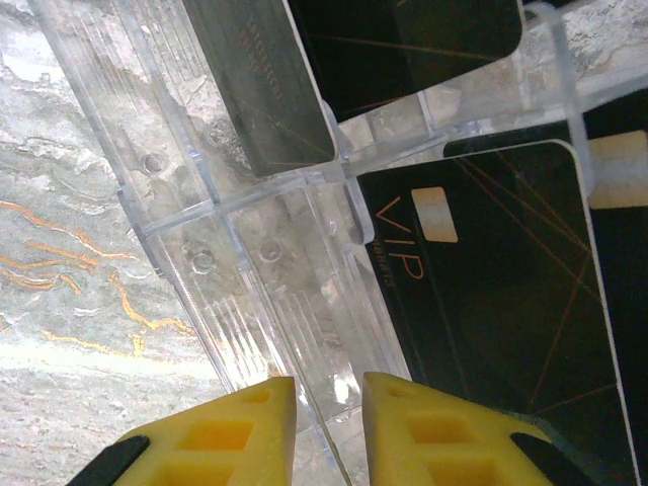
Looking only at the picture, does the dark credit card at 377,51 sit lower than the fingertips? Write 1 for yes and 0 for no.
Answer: 0.
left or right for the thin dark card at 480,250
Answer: Confirmed: right.
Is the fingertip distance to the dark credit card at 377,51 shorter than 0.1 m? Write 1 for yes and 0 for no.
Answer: 1
